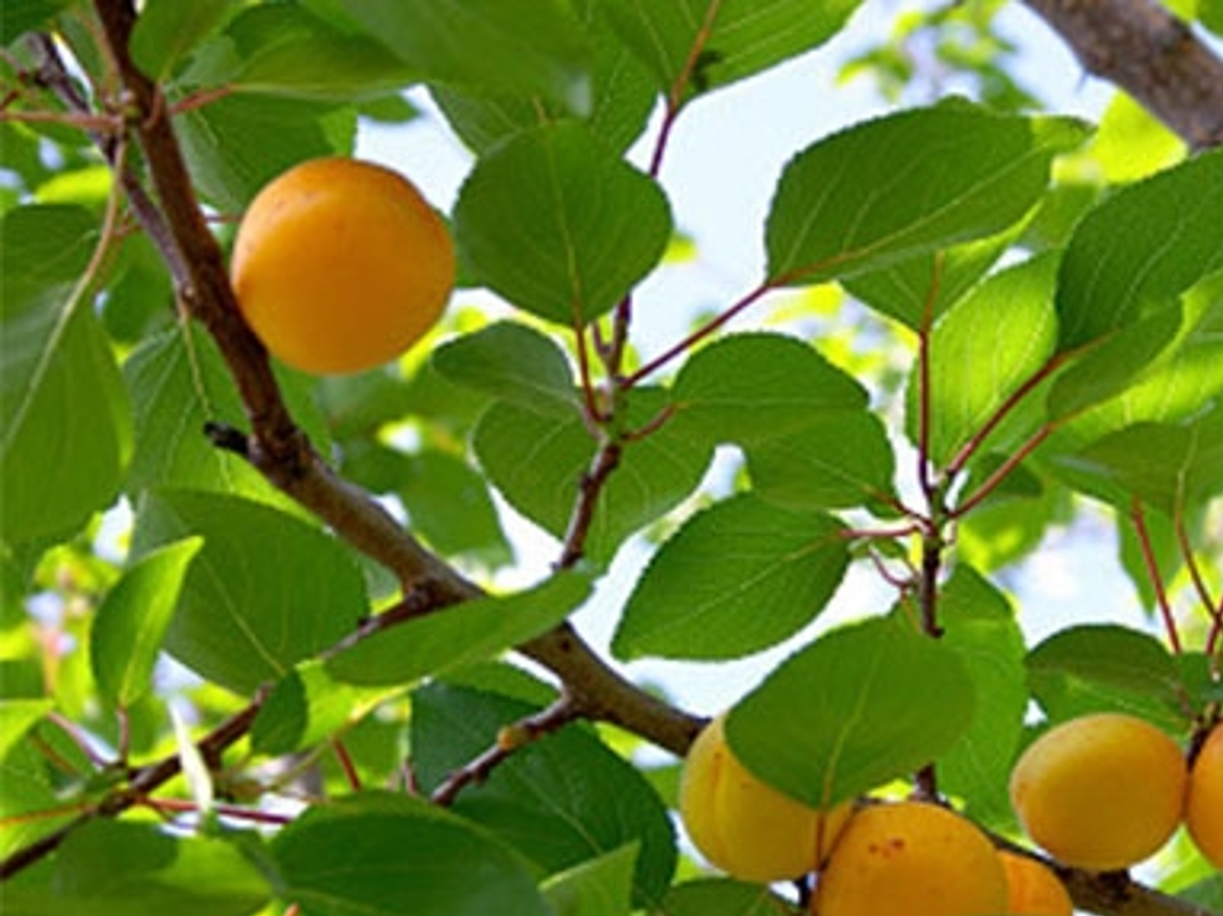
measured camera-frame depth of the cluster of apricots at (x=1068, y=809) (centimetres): 67.8
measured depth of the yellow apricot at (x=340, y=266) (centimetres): 61.5
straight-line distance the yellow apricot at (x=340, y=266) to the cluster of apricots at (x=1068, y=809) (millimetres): 186
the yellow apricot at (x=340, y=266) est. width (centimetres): 4.1
